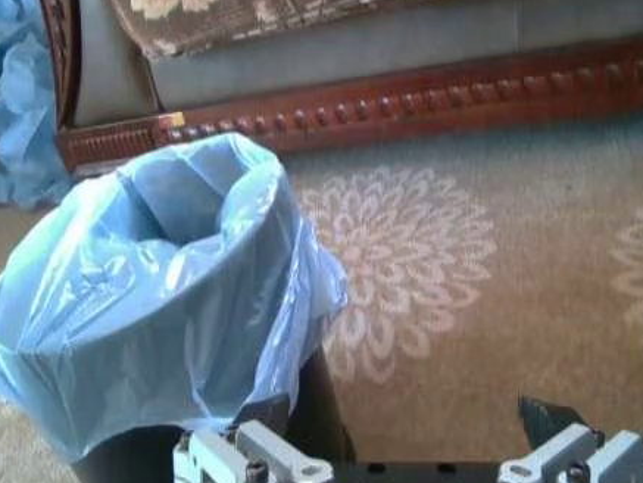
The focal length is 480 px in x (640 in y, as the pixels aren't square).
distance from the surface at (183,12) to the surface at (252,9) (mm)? 116 mm.
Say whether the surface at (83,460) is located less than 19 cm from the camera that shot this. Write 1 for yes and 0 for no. 0
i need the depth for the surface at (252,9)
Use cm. 73.9 cm.
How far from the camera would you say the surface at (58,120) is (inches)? 41.3 in.
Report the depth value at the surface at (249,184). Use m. 0.391 m.
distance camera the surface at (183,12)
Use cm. 77.4 cm.
